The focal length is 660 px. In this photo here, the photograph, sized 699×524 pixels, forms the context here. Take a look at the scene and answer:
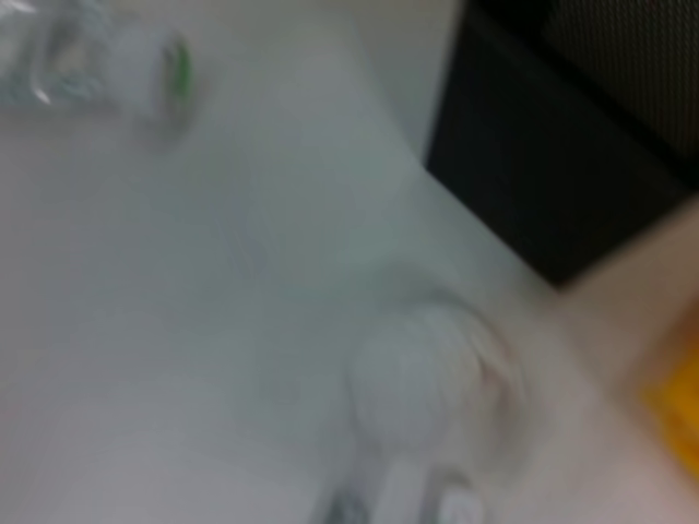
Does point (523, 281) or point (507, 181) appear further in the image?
point (523, 281)

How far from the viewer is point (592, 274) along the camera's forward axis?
25.2cm

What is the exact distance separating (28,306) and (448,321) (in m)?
0.157

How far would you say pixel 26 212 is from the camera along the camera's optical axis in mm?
259

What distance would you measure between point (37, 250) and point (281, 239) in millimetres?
93

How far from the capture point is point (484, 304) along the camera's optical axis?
249mm

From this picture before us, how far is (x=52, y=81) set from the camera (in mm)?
270

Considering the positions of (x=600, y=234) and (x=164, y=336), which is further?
(x=164, y=336)

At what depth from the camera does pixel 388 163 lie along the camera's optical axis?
261 millimetres

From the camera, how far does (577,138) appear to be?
6.56 inches

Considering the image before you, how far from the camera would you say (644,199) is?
0.549 ft

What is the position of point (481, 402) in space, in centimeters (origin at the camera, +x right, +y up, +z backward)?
(4.5, -5.1, -24.2)

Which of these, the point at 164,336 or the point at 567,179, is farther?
the point at 164,336

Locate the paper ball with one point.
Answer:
(421, 376)

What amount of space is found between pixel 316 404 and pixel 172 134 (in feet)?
0.396

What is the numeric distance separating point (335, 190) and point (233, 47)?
0.245 ft

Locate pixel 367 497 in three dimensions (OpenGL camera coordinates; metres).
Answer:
(0.004, -0.083, -0.235)

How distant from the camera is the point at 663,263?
0.827 feet
